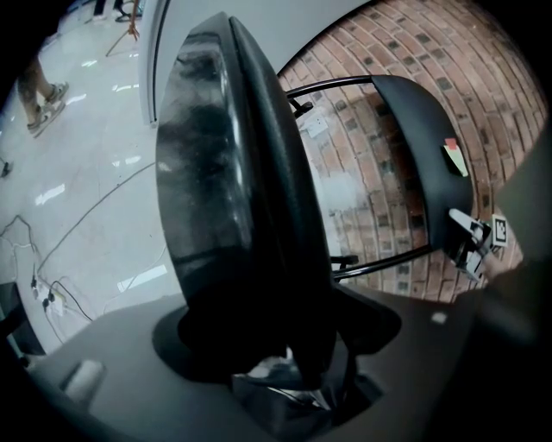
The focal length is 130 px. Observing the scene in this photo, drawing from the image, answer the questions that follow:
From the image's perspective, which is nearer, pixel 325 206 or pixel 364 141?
pixel 364 141

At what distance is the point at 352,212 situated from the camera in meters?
0.456

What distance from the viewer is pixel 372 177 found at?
36.5 cm

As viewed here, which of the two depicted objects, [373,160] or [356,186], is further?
[356,186]

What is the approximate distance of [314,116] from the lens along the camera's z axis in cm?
42.7

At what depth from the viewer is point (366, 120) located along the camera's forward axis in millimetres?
309

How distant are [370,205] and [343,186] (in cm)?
12.1

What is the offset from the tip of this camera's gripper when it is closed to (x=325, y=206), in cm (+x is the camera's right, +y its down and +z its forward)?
(19.7, -11.8, 42.3)

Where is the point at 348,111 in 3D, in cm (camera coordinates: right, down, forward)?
(24.6, -38.0, 33.6)

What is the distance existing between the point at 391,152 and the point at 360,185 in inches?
5.79

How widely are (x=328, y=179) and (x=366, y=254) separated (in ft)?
1.099

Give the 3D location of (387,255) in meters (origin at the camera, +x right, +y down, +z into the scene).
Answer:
(0.407, 0.126, 0.389)

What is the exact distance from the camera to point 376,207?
38.3cm

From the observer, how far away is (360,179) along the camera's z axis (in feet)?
1.306

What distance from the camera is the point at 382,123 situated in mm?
278

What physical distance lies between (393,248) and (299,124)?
616 mm

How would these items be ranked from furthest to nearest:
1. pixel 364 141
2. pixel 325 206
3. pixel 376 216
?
pixel 325 206
pixel 376 216
pixel 364 141

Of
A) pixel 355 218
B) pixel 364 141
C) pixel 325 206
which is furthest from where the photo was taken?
pixel 325 206

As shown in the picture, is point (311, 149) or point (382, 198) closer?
point (382, 198)

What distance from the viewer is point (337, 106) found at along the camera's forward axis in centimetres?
35.3

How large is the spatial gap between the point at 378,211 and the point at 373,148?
8.29 inches

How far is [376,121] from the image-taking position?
28.9cm

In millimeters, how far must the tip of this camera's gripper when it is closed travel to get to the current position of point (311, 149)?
540

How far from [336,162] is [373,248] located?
353 mm

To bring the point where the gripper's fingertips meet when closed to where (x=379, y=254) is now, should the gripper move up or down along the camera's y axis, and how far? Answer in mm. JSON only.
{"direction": "down", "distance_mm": 69}

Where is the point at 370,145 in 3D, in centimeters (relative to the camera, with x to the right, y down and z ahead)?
(30.1, -24.8, 33.4)
